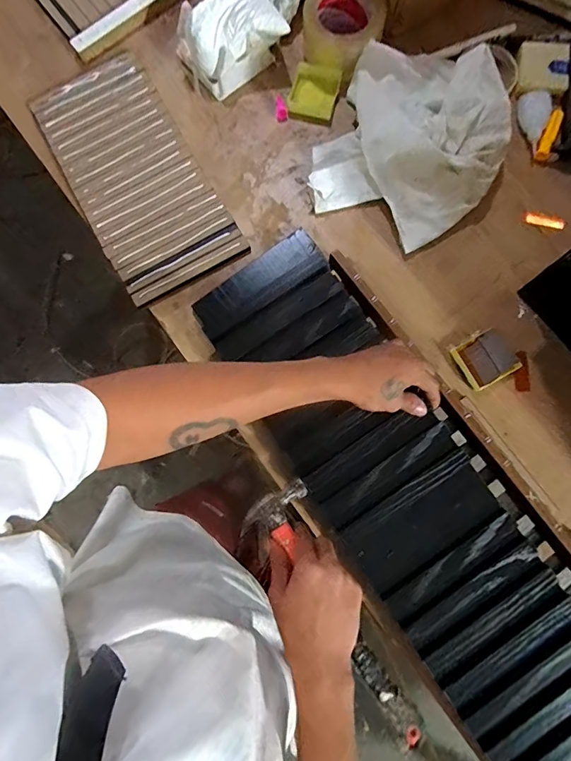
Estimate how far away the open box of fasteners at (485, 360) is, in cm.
53.0
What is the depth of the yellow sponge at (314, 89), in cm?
60.1
